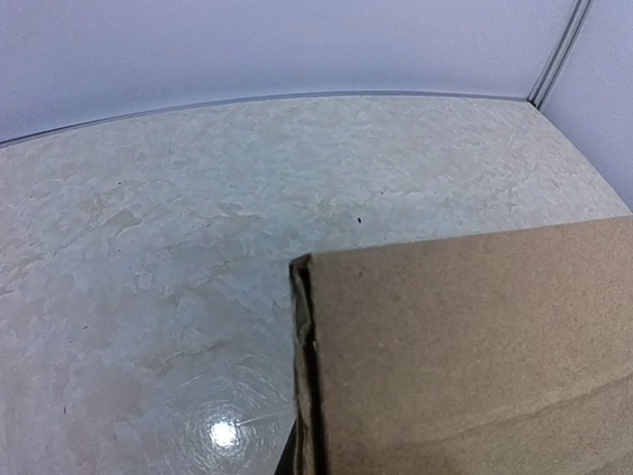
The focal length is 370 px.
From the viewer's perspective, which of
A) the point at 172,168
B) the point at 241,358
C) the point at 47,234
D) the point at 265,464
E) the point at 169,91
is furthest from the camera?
the point at 169,91

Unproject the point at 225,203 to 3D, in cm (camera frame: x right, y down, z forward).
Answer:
(-9.3, -3.5, 36.6)

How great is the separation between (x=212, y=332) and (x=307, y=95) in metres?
0.413

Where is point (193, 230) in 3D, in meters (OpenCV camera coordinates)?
(-0.118, -0.007, 0.340)

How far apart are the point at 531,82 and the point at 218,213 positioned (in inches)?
29.17

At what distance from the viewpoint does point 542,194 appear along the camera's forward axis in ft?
1.513

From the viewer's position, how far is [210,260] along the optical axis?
321 mm

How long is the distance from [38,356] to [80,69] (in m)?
0.373

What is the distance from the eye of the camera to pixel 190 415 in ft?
0.770

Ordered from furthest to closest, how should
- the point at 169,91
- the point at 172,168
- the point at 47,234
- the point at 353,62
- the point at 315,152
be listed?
the point at 353,62 > the point at 169,91 > the point at 315,152 > the point at 172,168 > the point at 47,234

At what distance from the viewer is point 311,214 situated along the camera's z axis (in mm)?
372

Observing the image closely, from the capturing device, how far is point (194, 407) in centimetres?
24.0

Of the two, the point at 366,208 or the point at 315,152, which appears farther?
the point at 315,152

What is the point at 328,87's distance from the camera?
55.9 centimetres

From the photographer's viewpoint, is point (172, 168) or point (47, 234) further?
point (172, 168)

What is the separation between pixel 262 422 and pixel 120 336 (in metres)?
0.133

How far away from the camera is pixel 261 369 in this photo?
0.266 m

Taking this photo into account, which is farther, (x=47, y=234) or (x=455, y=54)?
(x=455, y=54)

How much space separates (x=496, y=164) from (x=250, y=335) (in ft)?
1.385

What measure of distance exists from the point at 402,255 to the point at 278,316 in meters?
0.248

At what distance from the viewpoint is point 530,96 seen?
710 mm

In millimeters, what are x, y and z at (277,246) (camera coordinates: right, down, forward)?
(-36, 9, 341)

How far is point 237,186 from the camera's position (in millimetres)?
382
